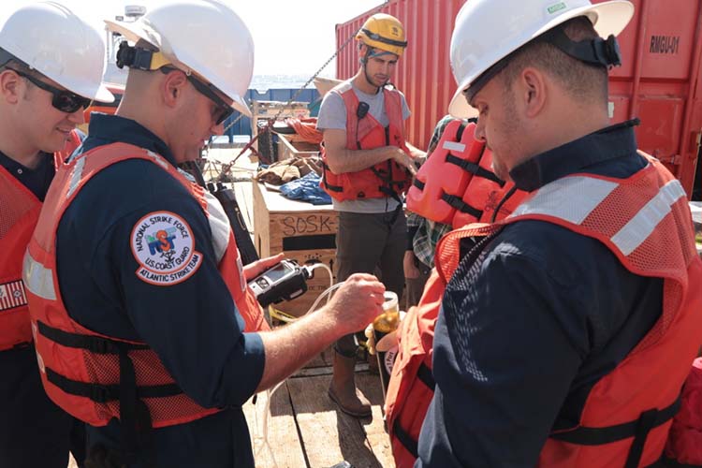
### Distance of the wooden crate seen at [296, 239] relative to the orange life jacket seen at [94, 354] (feet)? Round it.
About 6 feet, straight-line.

### Width of the orange life jacket seen at [94, 354] greater than 4 feet?
No.

